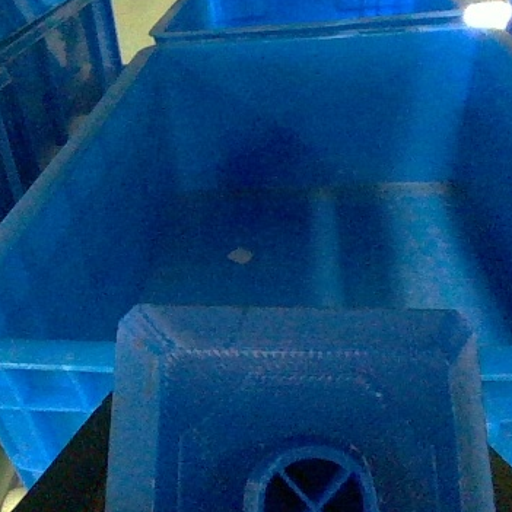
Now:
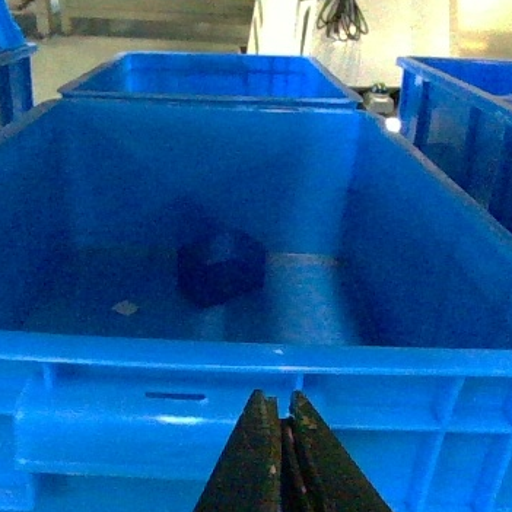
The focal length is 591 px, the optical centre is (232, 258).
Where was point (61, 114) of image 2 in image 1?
[159, 63]
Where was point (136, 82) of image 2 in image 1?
[218, 4]
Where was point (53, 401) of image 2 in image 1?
hidden
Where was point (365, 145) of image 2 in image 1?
[482, 64]
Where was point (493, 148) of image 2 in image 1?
out of view
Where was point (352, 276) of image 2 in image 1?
[469, 204]
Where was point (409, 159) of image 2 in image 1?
out of view
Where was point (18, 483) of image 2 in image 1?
hidden
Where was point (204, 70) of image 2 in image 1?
out of view
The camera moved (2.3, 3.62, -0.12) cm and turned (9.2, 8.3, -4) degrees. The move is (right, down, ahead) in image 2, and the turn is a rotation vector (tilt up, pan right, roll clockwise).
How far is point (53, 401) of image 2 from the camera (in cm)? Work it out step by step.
Match in image 1: hidden, so can't triangulate
Estimated depth ≈ 19.5 cm
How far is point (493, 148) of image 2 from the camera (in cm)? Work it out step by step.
Match in image 1: out of view, so can't triangulate
Estimated depth ≈ 65.0 cm
